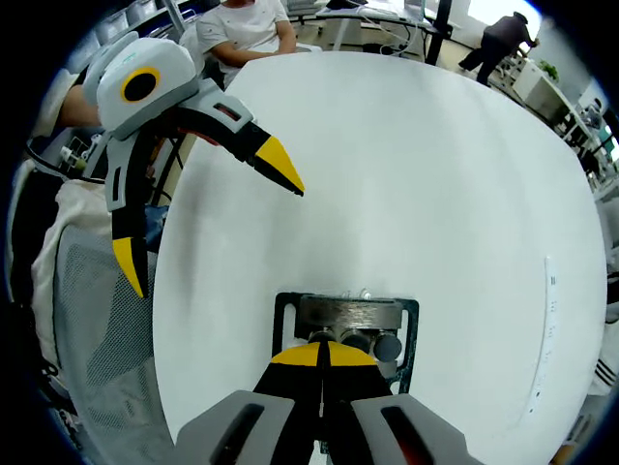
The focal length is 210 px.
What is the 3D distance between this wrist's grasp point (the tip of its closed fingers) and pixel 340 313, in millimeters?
26

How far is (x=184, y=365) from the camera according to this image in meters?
0.181

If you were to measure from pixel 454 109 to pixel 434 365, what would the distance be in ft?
1.294

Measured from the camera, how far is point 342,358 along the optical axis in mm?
87

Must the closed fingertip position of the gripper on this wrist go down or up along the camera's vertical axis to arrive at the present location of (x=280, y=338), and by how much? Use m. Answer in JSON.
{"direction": "down", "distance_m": 0.027}

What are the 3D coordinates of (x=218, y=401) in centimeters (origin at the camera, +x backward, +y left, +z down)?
(-16.9, 12.0, 18.5)

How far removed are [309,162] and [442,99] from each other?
0.959 feet

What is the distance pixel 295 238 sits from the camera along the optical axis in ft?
0.682

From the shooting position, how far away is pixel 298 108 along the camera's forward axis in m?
0.258

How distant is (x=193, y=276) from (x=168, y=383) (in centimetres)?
16.6

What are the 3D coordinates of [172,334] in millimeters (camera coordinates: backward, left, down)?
(-192, 184, 112)

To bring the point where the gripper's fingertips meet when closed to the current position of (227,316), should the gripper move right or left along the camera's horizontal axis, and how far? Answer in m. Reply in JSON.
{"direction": "left", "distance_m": 0.101}

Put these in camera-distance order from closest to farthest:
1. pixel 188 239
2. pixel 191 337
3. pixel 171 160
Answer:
pixel 191 337
pixel 188 239
pixel 171 160

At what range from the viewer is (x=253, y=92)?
281 millimetres

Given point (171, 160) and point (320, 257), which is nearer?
point (320, 257)

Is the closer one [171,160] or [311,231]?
[311,231]

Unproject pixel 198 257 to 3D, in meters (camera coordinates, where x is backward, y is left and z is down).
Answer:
(-0.212, 0.142, 0.013)

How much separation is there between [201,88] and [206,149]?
16.9cm

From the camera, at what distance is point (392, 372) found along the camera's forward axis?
5.13 inches

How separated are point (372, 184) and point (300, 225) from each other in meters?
0.092

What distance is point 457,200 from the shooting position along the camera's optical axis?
0.673ft

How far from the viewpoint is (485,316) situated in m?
0.169

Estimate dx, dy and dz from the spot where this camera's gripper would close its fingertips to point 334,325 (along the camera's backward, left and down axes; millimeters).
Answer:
(-17, -7, -3)

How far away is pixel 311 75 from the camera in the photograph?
0.283 m

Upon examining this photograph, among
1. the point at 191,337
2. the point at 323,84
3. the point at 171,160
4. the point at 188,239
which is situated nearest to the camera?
the point at 191,337

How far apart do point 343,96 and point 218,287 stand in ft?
1.058

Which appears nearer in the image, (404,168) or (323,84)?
(404,168)
